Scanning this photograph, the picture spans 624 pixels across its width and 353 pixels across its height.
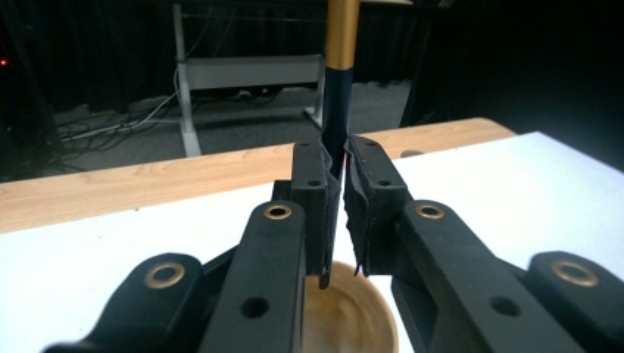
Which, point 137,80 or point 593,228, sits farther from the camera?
point 137,80

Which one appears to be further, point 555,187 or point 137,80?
point 137,80

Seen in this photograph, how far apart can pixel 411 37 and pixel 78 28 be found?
6.685ft

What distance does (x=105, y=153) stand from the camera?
1.473 metres

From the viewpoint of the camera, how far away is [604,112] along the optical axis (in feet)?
2.459

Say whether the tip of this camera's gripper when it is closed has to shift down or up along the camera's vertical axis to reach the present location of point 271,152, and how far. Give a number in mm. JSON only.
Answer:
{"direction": "up", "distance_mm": 34}

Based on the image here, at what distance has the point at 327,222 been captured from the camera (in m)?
0.089

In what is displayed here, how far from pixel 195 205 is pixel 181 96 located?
139.1 cm

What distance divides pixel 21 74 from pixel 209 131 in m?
0.798

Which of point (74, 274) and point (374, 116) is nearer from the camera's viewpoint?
point (74, 274)

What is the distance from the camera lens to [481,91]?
1.090 m

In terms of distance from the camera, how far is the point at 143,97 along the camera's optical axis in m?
1.705

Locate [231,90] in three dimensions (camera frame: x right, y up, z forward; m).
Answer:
(-0.522, 0.562, 2.078)

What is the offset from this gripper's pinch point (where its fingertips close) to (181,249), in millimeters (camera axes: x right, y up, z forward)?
(-111, -54, 135)

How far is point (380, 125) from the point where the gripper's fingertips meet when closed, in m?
1.956

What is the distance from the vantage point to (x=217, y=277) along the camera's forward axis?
0.069m

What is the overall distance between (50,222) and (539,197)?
506 mm

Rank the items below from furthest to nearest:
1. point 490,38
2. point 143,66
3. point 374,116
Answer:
point 374,116 > point 143,66 > point 490,38

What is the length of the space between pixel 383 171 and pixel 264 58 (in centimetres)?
167.8

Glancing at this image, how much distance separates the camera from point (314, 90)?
7.816 ft

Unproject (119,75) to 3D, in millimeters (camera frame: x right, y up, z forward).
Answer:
(-958, 504, 1582)

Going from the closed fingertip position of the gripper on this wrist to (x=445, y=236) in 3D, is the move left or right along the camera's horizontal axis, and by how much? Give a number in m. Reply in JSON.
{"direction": "right", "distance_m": 0.018}

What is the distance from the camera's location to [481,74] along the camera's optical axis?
108.9 centimetres

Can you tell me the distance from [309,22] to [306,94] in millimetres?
637

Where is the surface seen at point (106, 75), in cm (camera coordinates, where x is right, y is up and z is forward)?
(-96.4, 47.5, 148.8)

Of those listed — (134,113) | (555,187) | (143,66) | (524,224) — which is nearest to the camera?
(524,224)

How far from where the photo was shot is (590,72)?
77.5 centimetres
